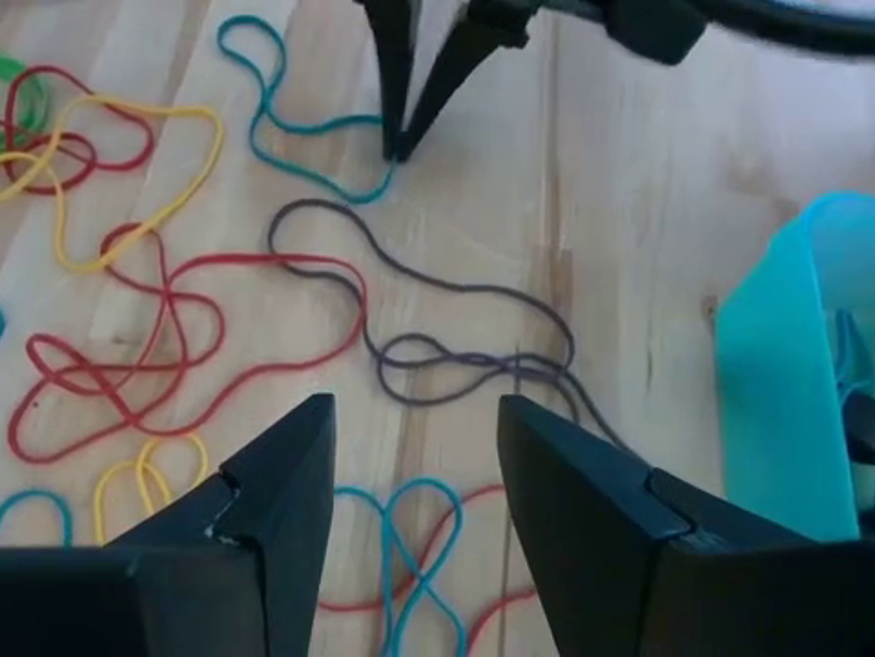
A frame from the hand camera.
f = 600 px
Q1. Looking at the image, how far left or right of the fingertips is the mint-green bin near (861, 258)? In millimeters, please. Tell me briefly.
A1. 176 mm to the right.

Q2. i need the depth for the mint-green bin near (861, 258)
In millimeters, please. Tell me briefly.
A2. Approximately 225 mm.

